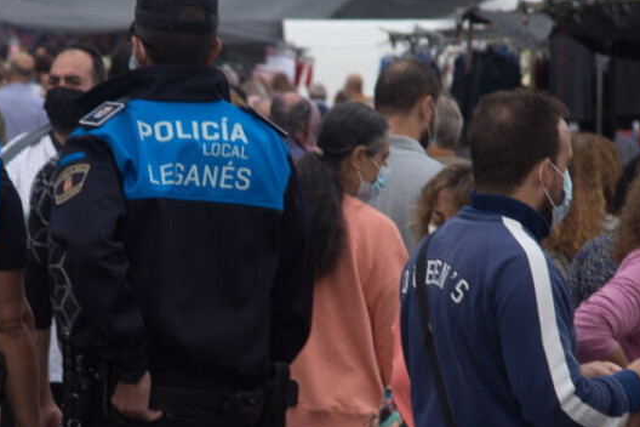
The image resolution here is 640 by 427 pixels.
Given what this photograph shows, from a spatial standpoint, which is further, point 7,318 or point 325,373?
point 325,373

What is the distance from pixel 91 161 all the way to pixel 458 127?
968 cm

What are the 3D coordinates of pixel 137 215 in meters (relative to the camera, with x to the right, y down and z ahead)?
(-0.46, 0.00, 8.93)

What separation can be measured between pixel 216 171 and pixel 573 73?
18.1 meters

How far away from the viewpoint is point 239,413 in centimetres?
914

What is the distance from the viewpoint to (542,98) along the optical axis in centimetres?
852

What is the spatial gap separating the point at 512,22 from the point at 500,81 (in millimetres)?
758

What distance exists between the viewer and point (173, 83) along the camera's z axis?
9.24 meters

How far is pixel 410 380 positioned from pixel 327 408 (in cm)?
301

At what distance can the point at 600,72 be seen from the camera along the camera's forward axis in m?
27.2

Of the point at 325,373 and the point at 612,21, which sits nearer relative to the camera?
the point at 325,373

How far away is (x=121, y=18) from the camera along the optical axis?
56.1 meters

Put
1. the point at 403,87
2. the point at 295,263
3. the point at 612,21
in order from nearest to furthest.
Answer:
the point at 295,263 < the point at 403,87 < the point at 612,21

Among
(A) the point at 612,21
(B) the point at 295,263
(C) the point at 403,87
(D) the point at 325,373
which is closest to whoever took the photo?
(B) the point at 295,263

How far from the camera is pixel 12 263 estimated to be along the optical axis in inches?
373

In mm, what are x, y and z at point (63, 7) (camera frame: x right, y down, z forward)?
(-4299, -3446, 59040)

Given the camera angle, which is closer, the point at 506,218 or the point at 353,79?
the point at 506,218

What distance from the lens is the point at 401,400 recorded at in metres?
10.3

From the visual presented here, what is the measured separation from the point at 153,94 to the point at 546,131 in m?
1.25

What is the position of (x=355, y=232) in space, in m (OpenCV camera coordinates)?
(0.12, 0.06, 11.73)

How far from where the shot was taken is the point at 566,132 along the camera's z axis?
869 centimetres

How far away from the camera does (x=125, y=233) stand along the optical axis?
8929 millimetres

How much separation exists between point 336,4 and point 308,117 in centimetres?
1894
